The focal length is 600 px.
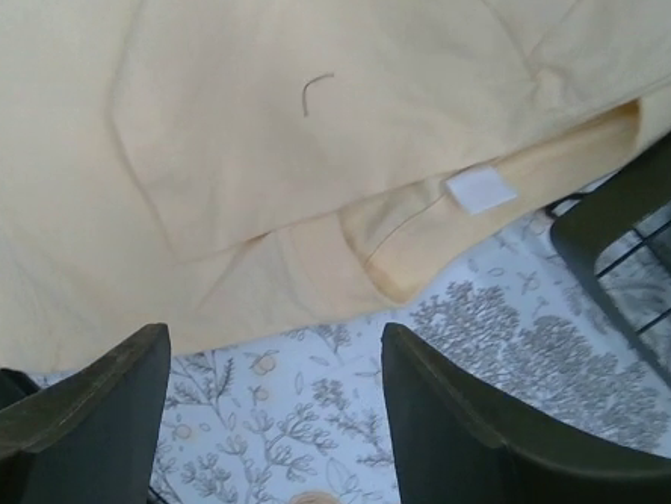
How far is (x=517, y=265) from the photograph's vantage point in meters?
0.314

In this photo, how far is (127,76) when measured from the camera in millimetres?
288

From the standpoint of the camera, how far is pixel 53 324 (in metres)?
0.328

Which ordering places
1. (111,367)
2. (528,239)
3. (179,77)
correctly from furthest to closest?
(528,239), (179,77), (111,367)

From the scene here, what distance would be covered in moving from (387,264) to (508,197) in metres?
0.066

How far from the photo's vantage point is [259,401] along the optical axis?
33.9cm

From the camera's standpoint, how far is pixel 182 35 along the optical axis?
0.283 metres

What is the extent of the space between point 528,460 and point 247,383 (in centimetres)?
28.3

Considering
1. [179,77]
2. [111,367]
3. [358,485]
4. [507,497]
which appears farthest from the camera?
[358,485]

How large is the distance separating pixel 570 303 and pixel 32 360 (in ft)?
0.994

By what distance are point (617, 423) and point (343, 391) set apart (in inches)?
5.92

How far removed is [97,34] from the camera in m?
0.283

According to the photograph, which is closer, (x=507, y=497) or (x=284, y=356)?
(x=507, y=497)

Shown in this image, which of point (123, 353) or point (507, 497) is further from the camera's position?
point (123, 353)

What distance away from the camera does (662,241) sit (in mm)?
295

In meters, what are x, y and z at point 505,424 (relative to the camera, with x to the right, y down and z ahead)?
(0.024, 0.024, 0.086)

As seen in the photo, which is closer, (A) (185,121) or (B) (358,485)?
(A) (185,121)

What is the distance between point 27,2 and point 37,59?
0.027m

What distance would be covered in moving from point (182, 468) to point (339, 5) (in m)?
0.275

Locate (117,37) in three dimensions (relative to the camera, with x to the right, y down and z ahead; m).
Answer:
(-0.107, -0.106, 0.284)

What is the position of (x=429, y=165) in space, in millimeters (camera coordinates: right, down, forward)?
(44, -41, 290)

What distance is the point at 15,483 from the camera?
6.0cm

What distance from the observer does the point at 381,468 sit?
35.0 centimetres
